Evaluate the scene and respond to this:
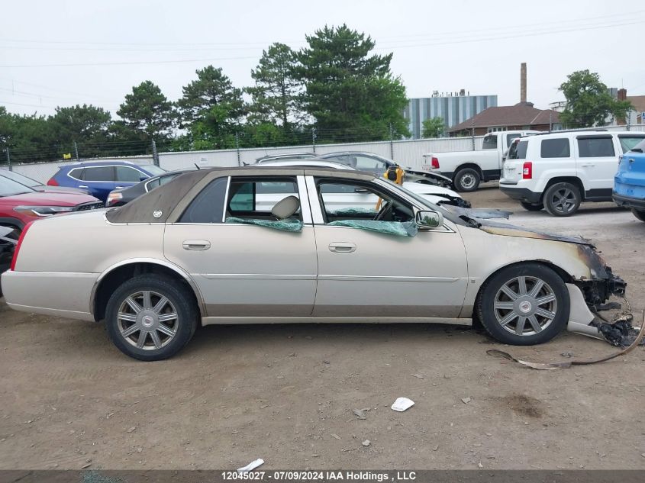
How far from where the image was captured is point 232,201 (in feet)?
15.9

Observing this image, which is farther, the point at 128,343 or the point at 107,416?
the point at 128,343

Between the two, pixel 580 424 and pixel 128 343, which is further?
pixel 128 343

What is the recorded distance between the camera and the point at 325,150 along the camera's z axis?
997 inches

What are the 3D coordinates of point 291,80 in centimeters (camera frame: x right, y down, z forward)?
(-252, -1296, 4344)

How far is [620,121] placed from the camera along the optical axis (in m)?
36.7

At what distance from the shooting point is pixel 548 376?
402 cm

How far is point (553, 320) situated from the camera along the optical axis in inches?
179

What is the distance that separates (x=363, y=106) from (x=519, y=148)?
27809mm

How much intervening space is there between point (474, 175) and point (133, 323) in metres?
15.2

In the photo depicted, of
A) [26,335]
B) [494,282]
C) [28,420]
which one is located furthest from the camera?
[26,335]

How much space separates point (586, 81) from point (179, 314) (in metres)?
37.3

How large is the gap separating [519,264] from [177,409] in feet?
9.59

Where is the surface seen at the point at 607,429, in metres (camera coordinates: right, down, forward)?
(1.74, 1.15, 3.29)

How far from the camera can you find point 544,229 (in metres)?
10.2

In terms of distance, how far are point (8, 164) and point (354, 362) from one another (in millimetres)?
23548

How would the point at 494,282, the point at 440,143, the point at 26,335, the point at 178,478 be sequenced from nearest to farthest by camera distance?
the point at 178,478 → the point at 494,282 → the point at 26,335 → the point at 440,143

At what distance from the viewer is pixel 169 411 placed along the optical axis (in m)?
3.71

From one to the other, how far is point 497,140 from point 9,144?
139 feet

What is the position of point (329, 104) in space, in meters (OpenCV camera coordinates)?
(0.49, -9.69, 38.28)

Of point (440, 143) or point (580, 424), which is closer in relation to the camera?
point (580, 424)

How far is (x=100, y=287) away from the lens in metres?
4.54

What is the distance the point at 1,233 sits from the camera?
6184 millimetres
